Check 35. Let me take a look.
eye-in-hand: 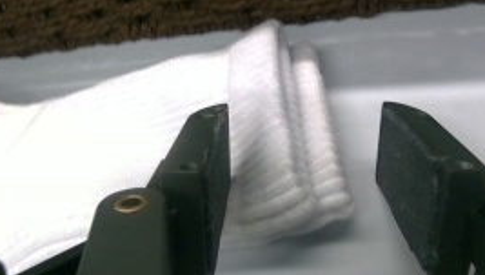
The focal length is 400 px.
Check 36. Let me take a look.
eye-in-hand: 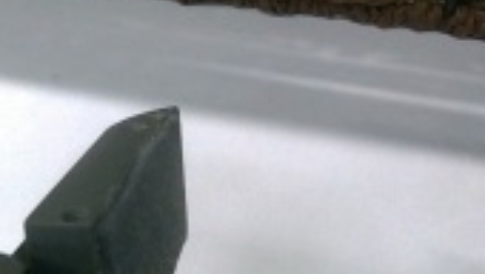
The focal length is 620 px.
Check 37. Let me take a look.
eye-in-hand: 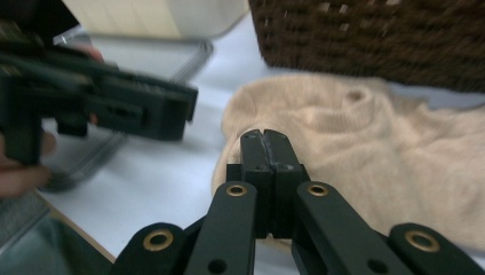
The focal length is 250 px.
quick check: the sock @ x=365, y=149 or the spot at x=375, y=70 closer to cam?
The closer one is the sock @ x=365, y=149.
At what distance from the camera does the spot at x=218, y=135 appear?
175 mm or so.
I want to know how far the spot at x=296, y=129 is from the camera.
It's about 122 mm away.
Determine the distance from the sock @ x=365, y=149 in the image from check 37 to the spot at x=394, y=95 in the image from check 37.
Approximately 62 mm.
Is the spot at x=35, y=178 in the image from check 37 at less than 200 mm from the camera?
Yes.
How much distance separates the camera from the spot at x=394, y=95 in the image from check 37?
140 mm.
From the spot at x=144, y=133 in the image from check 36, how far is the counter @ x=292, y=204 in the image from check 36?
About 49 mm apart.
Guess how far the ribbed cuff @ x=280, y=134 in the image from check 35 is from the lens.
The ribbed cuff @ x=280, y=134 in the image from check 35 sits about 100 mm away.
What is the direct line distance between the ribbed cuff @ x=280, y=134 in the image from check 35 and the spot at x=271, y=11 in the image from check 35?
Approximately 76 mm.
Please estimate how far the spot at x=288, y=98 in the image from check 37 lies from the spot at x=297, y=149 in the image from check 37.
Around 56 mm, point to point.
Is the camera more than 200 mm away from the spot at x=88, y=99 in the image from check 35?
No.
